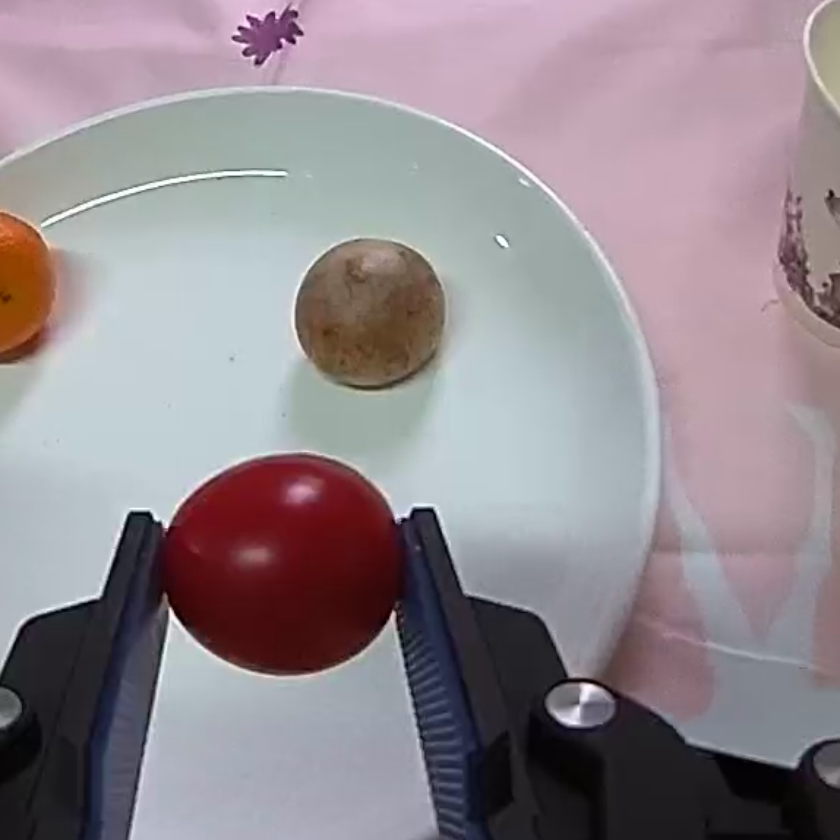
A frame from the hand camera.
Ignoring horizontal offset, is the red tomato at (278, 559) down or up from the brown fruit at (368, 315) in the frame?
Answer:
down
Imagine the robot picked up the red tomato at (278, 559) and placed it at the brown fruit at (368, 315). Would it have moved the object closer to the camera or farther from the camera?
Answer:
farther
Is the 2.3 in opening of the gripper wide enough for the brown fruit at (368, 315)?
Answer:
Yes
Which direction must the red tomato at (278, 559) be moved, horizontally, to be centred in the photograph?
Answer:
right
